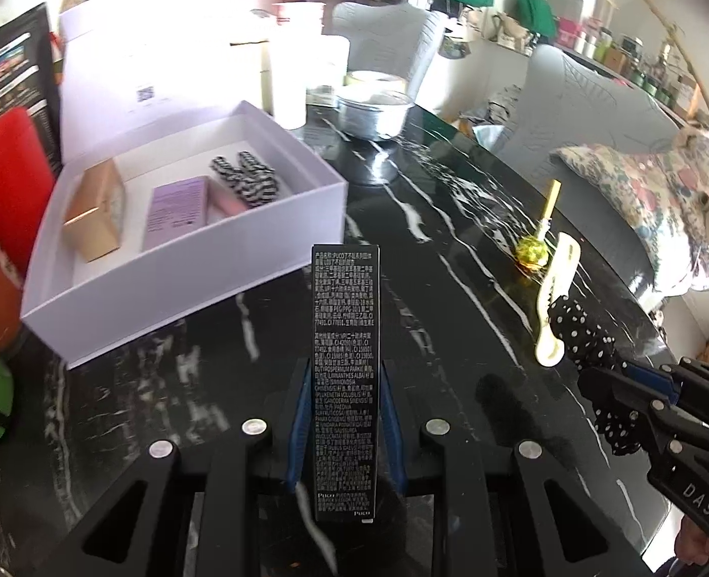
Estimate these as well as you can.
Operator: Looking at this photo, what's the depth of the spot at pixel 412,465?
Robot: 6.9 centimetres
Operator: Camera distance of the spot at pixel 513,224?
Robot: 27.6 centimetres
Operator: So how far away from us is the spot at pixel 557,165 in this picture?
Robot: 42.3 centimetres
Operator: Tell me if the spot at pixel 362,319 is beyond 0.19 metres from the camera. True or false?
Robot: false
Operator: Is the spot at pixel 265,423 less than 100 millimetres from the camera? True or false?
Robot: true
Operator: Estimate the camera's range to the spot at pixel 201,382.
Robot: 15.4 centimetres
